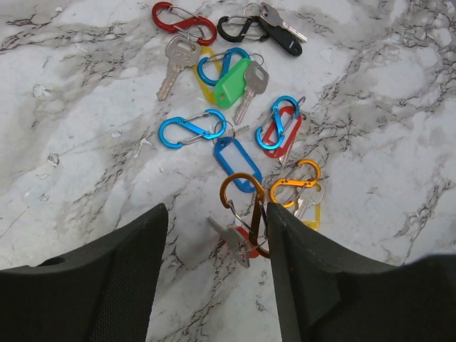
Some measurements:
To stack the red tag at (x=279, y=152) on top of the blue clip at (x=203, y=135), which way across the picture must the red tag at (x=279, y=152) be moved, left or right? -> left
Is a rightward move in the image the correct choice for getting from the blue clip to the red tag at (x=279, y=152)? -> yes
